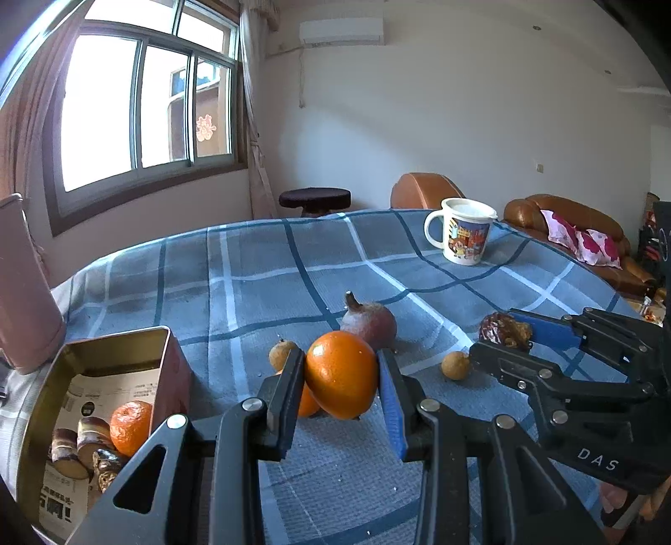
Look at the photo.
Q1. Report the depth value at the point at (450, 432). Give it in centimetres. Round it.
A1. ~6 centimetres

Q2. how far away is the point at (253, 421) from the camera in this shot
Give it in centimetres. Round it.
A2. ~7 centimetres

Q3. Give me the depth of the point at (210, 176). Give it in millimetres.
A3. ~1595 millimetres

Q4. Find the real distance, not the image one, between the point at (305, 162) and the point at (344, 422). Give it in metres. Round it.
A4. ~2.55 metres

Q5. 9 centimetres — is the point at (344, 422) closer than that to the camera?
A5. no

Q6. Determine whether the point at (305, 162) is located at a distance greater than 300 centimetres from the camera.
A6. no

